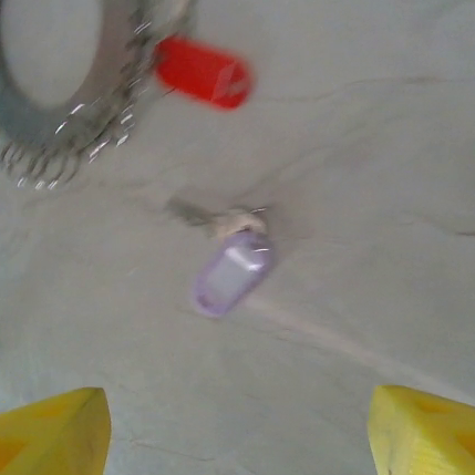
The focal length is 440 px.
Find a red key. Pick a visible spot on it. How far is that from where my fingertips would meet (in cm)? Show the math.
Where the fingertips would meet: at (237, 409), depth ≈ 9.3 cm
Red key: at (215, 76), depth ≈ 18.2 cm
Forward = object depth - fingertip depth = 18.2 - 9.3 = 8.9 cm
Right of the fingertips ≈ -0.8 cm
Down from the fingertips ≈ -10.5 cm
Distance = √(forward² + right² + down²) = √(8.9² + (-0.8)² + (-10.5)²) = 13.8 cm
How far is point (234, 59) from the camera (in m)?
0.18
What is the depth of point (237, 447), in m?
0.21
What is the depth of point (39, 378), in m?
0.29
